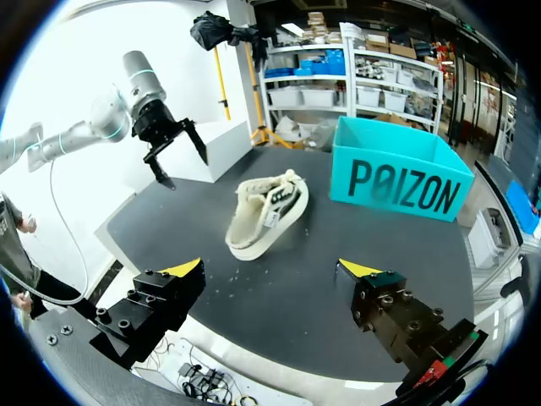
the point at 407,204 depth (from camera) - 35.3 centimeters
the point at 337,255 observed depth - 33.0 centimeters
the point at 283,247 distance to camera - 36.5 centimeters
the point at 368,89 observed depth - 156.0 centimeters
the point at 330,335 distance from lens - 21.3 centimeters
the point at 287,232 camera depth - 39.5 centimeters
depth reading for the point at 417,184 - 31.2 centimeters
